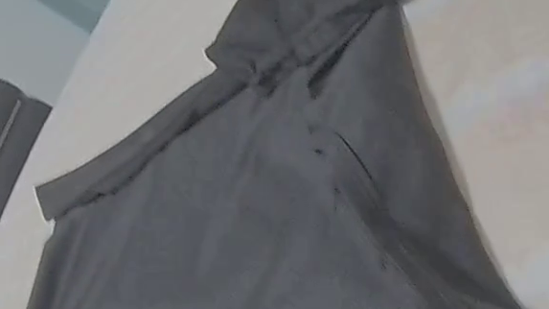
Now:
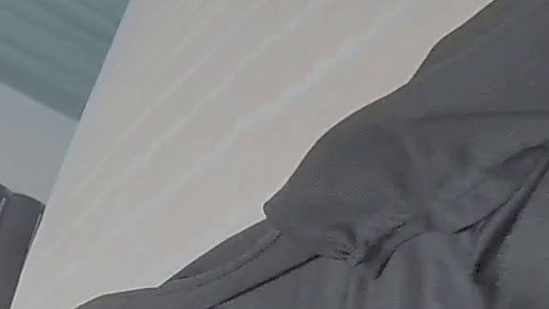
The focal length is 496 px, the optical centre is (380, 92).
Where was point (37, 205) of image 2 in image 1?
[47, 107]
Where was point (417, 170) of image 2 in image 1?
[285, 19]
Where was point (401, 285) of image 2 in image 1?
[276, 100]
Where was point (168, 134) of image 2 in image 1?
[163, 25]
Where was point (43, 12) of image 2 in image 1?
out of view
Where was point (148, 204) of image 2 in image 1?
[141, 76]
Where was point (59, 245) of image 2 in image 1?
[67, 120]
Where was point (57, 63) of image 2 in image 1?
out of view
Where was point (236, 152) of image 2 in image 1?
[206, 32]
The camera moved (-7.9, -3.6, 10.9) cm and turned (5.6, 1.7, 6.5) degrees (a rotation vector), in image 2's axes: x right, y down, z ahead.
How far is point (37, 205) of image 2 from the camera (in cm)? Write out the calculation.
Match in image 1: (47, 107)
Lens distortion: too large to triangulate
Depth by eye ≈ 197.6 cm
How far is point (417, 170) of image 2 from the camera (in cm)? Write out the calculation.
Match in image 1: (285, 19)
Lens distortion: small
With the camera's turn undone = (285, 19) rotated by (-5.6, -1.7, -6.5) degrees = (266, 80)
Parallax in x = 266 - 417 = -151 px
Pixels from centre = 266 - 380 = -114 px
Depth = (focal length · move right - pixels from centre · move ahead) / parallax = (496 · (-7.9) - (-114) · 10.9) / (-151) = (-3918.4 - (-1242.6)) / (-151) = -2675.8 / (-151) = 17.7 cm
